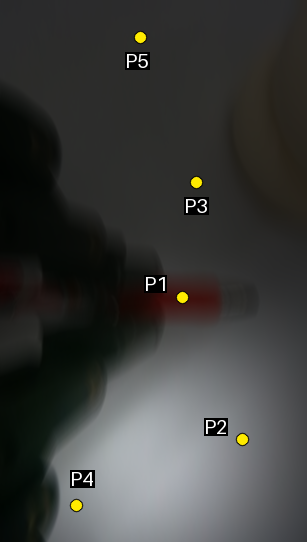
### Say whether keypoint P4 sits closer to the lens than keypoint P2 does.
Yes.

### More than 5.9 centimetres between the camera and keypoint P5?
Yes.

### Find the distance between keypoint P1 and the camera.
About 9.5 centimetres.

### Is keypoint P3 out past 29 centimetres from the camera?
No.

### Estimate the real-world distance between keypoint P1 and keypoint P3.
About 7.8 centimetres.

